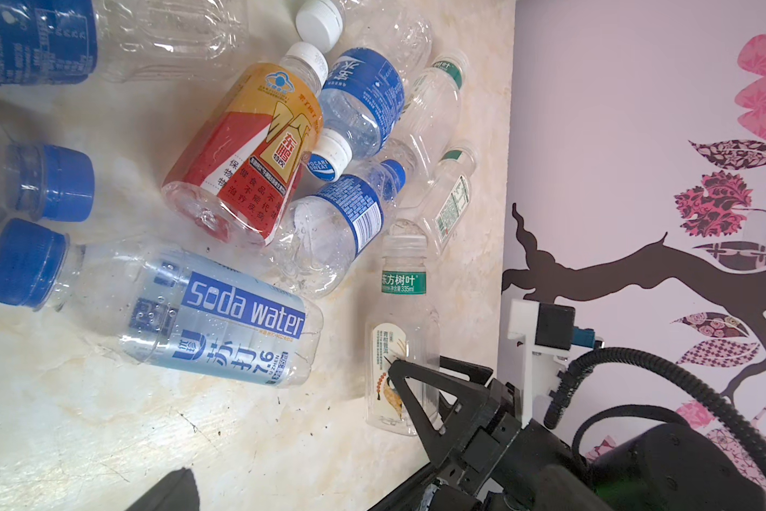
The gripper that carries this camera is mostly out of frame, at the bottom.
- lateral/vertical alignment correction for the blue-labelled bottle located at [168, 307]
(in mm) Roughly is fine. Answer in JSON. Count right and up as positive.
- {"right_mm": -90, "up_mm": 2}
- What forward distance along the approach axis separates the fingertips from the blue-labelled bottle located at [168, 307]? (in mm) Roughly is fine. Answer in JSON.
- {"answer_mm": 87}
